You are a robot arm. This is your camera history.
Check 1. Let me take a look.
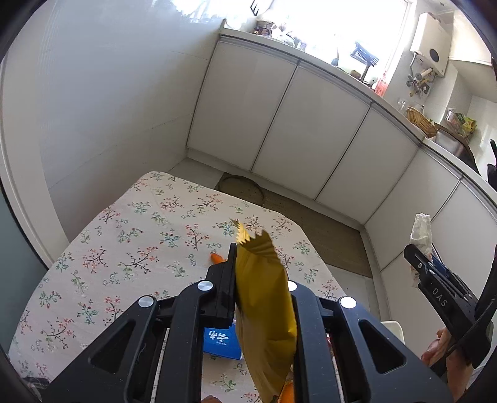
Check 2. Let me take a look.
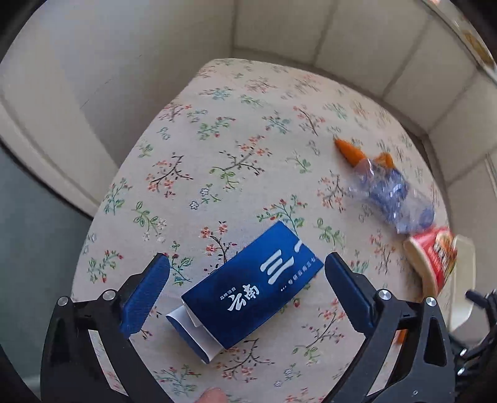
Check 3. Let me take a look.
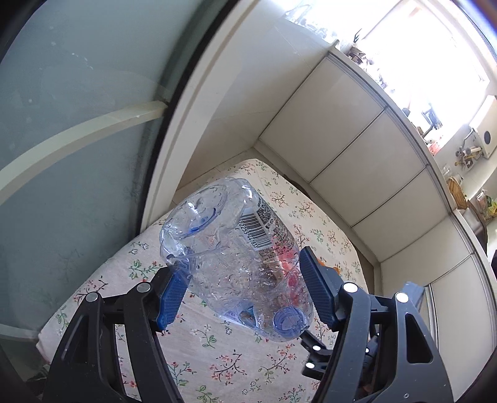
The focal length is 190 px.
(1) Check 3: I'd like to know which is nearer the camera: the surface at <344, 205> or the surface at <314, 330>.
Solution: The surface at <314, 330>.
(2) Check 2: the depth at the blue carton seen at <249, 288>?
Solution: ~13.2 cm.
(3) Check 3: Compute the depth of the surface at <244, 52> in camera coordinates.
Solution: ~31.6 cm.
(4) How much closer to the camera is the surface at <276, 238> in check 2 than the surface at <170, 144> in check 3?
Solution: 2.4 cm.
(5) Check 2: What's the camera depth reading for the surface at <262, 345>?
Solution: ~14.6 cm.
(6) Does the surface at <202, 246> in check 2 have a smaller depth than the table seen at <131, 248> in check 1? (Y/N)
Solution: Y.
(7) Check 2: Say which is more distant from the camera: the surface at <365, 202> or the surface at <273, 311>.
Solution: The surface at <365, 202>.
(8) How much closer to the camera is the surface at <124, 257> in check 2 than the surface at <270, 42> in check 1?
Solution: 45.8 cm.
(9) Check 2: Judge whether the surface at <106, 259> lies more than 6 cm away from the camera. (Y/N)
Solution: Y.
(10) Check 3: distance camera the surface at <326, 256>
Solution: ~43.6 cm.
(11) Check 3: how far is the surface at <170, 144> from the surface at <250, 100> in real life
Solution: ~48.5 cm.
